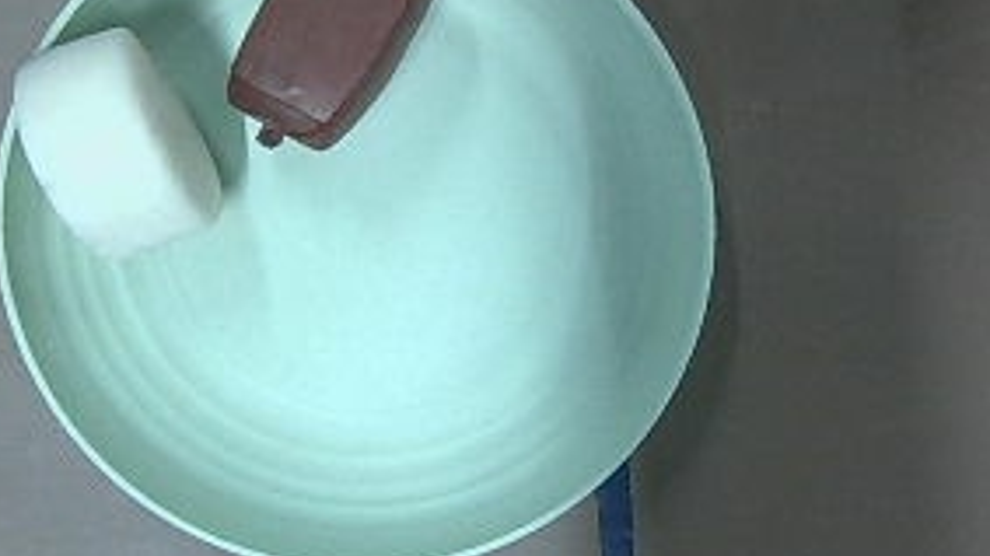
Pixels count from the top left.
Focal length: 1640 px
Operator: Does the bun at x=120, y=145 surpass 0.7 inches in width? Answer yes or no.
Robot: Yes
